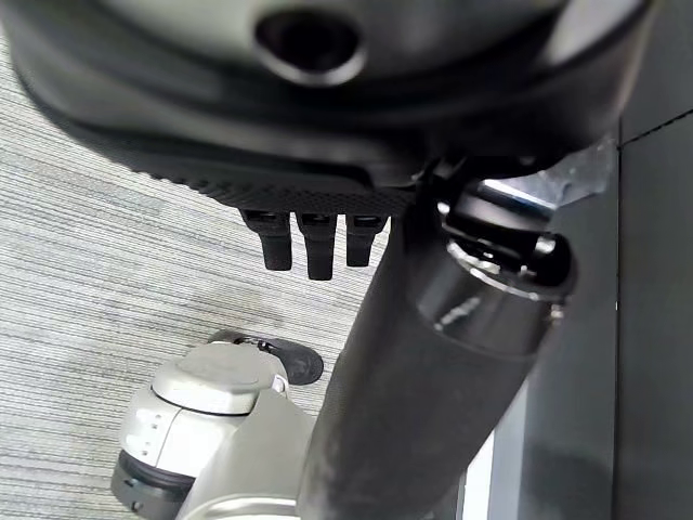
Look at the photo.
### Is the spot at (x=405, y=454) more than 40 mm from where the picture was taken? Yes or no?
yes

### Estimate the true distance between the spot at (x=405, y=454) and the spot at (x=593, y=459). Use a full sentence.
In the real scene, the spot at (x=405, y=454) and the spot at (x=593, y=459) are separated by 610 mm, point to point.

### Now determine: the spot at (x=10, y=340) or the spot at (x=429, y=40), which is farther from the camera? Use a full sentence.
Looking at the spot at (x=10, y=340) and the spot at (x=429, y=40), the one further back is the spot at (x=10, y=340).

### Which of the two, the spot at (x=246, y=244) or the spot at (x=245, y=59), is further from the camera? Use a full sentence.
Seen from the camera, of the spot at (x=246, y=244) and the spot at (x=245, y=59) the further one is the spot at (x=246, y=244).

